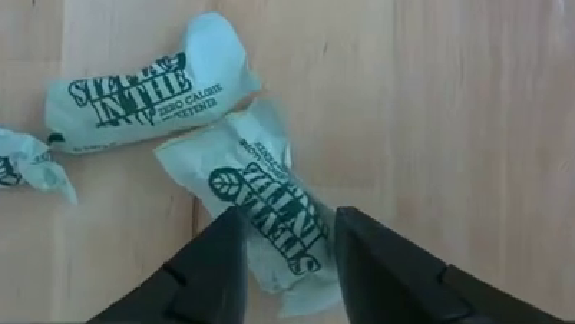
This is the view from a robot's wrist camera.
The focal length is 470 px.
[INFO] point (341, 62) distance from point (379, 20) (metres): 0.014
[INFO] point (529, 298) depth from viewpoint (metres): 0.113
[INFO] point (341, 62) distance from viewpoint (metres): 0.119
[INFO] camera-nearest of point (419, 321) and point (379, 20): point (419, 321)
